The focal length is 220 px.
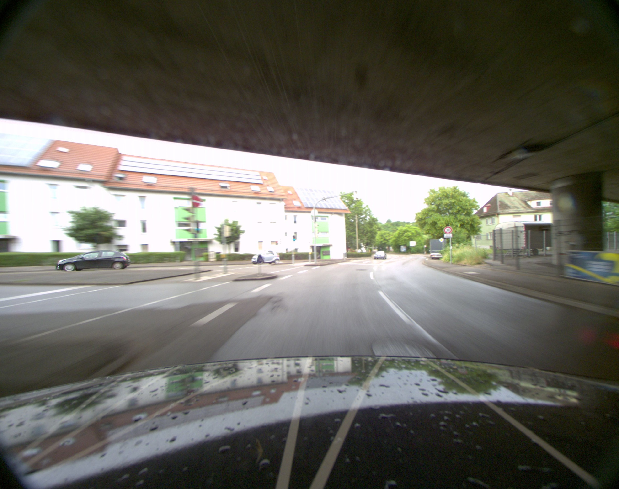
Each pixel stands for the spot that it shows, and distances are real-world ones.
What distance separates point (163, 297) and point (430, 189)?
163ft

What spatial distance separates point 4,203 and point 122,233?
8635mm

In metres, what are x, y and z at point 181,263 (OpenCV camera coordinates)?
(-13.49, 1.73, 22.68)

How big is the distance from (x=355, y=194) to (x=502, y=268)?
10.5m

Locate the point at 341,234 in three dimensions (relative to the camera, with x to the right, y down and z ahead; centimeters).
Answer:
(579, -233, 4114)

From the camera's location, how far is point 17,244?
20.1m

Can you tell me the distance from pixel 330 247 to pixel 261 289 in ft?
104

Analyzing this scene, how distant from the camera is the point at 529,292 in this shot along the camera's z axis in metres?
6.85

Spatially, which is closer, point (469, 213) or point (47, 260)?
point (47, 260)

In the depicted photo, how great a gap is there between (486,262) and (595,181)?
6.68m

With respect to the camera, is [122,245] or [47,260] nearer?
[47,260]

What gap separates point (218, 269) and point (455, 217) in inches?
1607

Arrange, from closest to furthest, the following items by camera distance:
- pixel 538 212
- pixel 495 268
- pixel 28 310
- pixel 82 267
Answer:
1. pixel 28 310
2. pixel 495 268
3. pixel 82 267
4. pixel 538 212

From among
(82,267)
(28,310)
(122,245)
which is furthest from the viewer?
(122,245)

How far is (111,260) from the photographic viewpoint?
53.0ft

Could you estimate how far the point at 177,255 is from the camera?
23.1 metres

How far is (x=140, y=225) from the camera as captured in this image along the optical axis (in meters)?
24.5

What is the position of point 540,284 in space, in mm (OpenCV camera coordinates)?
(8183, 1354, 7737)

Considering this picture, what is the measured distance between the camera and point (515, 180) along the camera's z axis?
32.8 feet

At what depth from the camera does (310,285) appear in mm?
9120

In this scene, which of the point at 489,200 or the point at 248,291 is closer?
the point at 248,291

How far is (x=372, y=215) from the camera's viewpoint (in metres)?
53.7

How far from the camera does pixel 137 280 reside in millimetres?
10348
